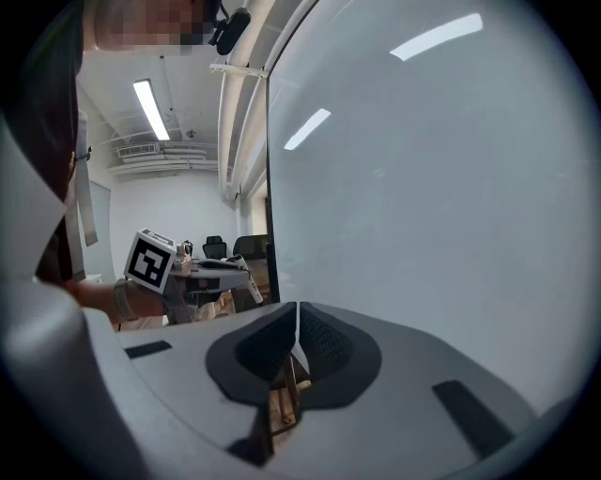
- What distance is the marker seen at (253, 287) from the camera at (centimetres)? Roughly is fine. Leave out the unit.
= 24
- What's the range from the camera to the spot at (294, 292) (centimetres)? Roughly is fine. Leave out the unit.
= 28
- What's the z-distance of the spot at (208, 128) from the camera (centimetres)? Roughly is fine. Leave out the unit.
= 196
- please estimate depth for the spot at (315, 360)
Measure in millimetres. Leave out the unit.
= 80
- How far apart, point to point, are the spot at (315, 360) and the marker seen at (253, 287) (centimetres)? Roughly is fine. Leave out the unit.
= 19
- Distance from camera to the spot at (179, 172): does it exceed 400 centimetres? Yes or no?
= no
